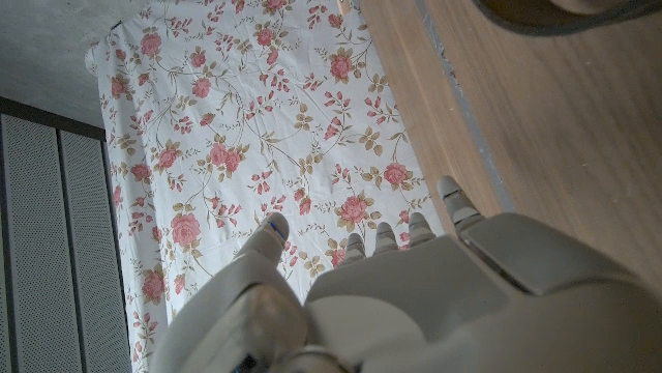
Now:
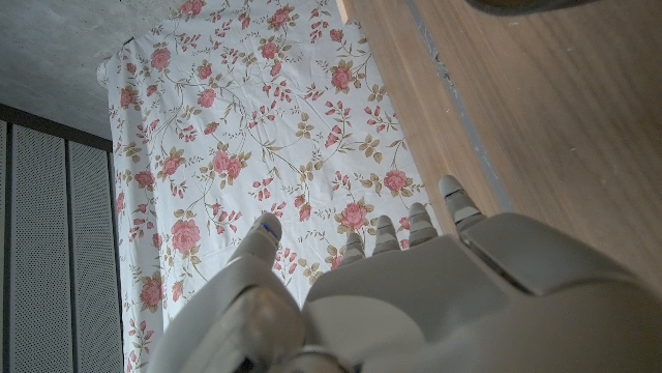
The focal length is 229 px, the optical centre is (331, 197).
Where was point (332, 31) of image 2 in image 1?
[331, 16]
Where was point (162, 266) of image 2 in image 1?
[163, 259]
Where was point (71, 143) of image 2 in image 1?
[63, 133]
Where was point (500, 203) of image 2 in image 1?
[501, 201]
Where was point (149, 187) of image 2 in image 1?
[146, 179]
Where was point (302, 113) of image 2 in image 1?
[301, 104]
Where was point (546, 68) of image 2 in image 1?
[560, 79]
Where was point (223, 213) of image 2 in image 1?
[223, 207]
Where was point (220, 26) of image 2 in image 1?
[213, 9]
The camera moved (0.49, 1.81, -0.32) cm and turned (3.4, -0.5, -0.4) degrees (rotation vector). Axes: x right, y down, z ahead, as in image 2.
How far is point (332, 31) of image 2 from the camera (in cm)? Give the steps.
Same point in image 1: (331, 16)
Lens distortion: small, but non-square pixels can throw off triangulation
Estimated depth ≈ 61.5 cm
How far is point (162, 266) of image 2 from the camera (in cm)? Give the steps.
Same point in image 1: (163, 259)
Lens distortion: small
With the camera's turn undone = (163, 259) rotated by (-3.4, 0.5, 0.4) degrees = (163, 272)
Parallax in y = 272 - 266 = 6 px, too small to triangulate
Estimated depth ≈ 59.7 cm
